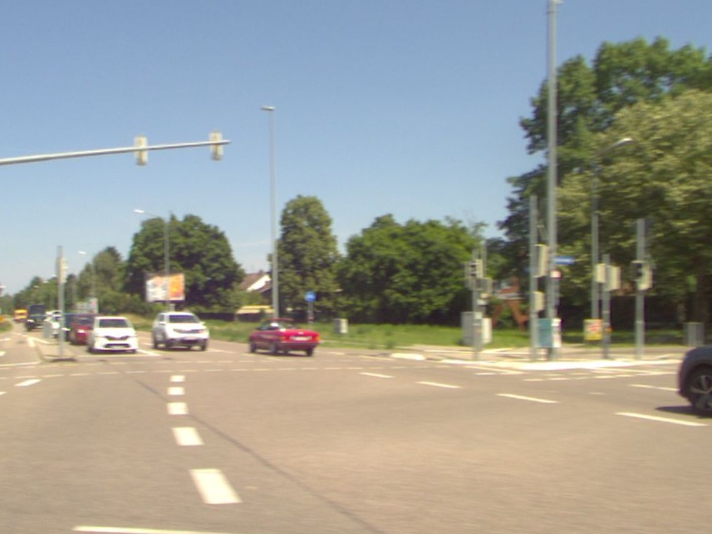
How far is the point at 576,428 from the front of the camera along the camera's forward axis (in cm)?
1145

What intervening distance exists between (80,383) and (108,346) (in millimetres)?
13625

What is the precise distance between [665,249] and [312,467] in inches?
1386

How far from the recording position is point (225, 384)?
17045 millimetres

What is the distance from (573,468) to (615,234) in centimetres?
3568

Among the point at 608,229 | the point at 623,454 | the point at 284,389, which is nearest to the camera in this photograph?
the point at 623,454

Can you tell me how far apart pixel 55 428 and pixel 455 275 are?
65107 millimetres

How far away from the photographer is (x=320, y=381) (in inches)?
725

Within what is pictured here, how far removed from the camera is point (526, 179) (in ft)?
228

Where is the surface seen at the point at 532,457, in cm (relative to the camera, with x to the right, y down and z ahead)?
(184, 195, 897)

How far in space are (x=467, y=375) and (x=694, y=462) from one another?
39.2ft

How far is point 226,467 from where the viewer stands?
7.82 m

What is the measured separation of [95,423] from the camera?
35.2 ft

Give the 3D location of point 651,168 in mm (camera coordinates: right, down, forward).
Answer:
(13365, -4282, 41162)

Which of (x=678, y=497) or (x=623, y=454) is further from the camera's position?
(x=623, y=454)

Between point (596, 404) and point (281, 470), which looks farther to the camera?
point (596, 404)

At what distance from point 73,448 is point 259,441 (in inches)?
86.3

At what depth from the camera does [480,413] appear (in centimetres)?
1271

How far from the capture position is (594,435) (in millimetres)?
10680

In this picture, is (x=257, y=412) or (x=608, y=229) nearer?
(x=257, y=412)

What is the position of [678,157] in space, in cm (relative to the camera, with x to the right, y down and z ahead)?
(1451, -473, 4121)

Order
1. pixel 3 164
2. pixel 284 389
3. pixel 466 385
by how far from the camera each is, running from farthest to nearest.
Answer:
pixel 3 164 → pixel 466 385 → pixel 284 389

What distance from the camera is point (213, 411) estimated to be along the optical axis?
12.2 m
